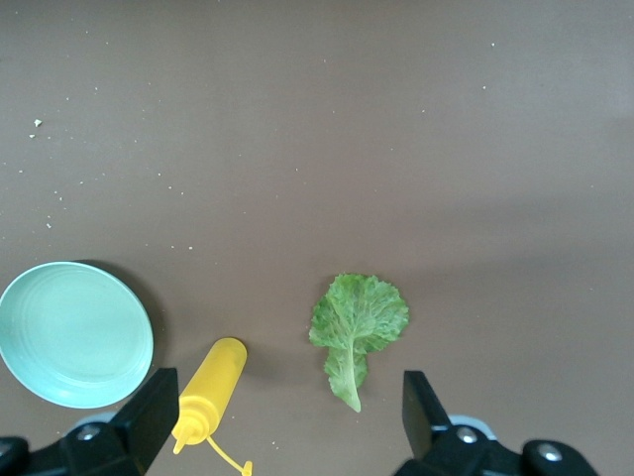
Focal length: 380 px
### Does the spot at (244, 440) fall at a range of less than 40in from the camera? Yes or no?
yes

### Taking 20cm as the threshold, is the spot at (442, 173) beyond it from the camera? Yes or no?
yes

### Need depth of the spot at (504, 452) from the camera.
Roughly 10.5cm.

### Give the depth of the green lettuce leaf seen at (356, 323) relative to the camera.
Somewhere near 47.0cm.

